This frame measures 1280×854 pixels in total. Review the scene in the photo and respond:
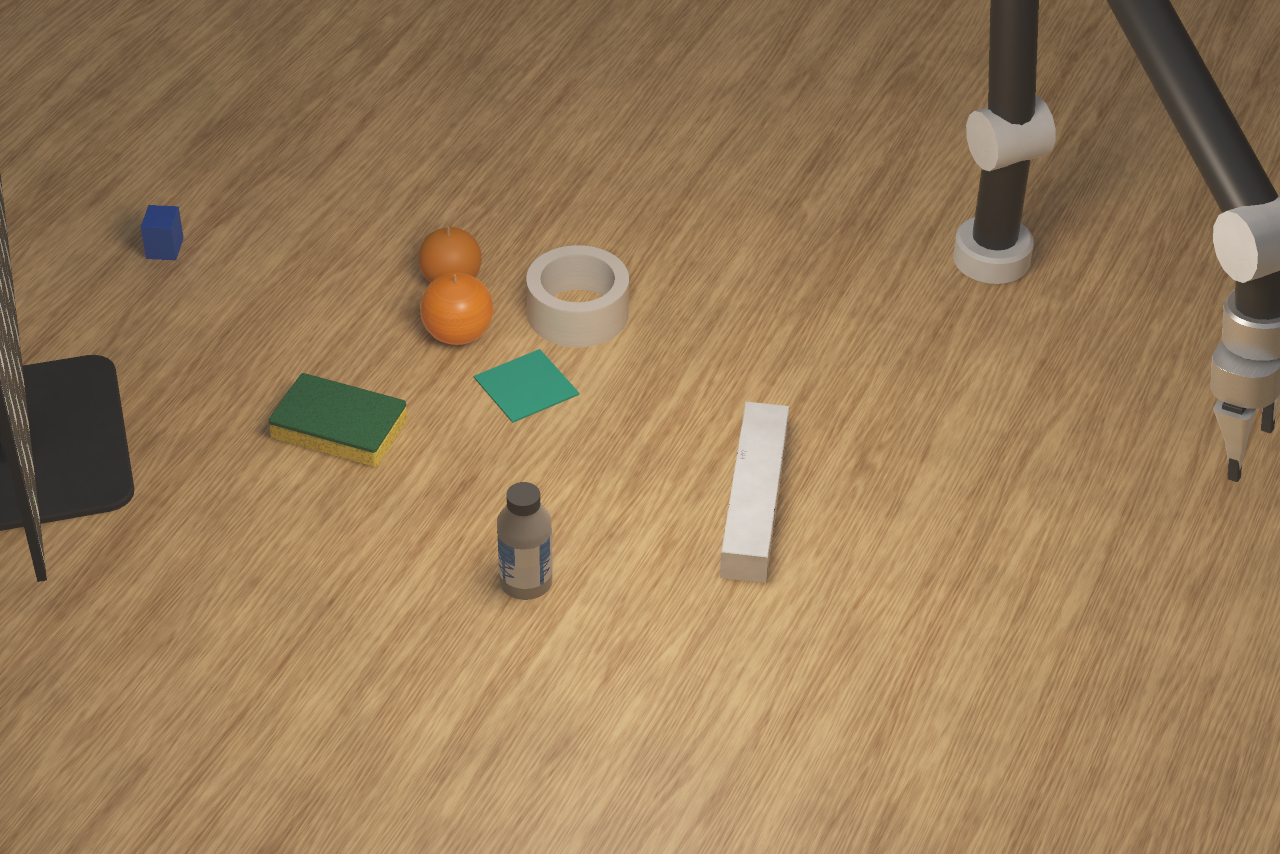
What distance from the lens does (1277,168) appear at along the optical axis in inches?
103.12

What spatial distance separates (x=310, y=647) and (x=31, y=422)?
0.407m

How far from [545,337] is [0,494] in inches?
22.06

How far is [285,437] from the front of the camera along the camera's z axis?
227.7 centimetres

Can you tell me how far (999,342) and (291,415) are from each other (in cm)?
72.2

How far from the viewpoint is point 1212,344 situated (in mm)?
2404

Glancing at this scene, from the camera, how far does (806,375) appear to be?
236.3cm

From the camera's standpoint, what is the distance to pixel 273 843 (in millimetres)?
1941

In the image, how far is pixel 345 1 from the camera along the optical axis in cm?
283.6

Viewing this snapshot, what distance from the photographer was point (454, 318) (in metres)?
2.343

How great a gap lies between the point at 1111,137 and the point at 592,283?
646 mm

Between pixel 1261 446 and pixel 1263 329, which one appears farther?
pixel 1261 446

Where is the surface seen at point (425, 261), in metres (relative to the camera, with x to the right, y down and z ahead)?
(-0.221, -0.171, 2.419)

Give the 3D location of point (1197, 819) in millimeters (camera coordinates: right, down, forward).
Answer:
(468, 330, 1970)

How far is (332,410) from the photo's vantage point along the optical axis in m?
2.280

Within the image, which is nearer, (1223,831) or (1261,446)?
(1223,831)

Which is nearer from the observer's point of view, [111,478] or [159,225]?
[111,478]
